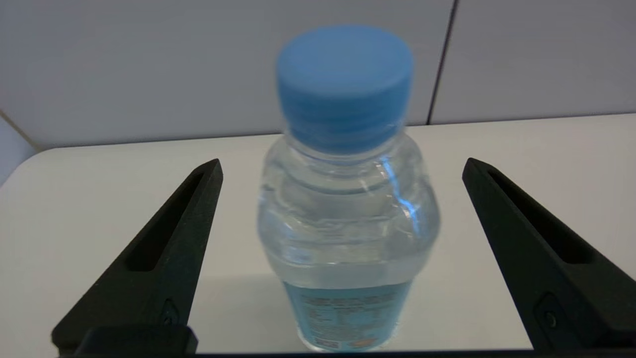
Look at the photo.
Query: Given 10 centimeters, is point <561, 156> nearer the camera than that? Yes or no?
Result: no
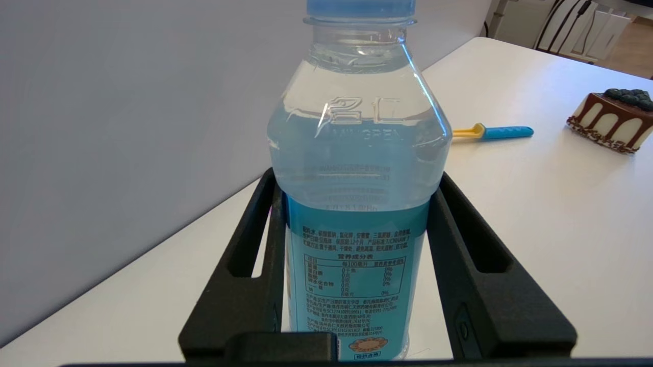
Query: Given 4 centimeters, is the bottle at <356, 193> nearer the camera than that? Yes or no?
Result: no
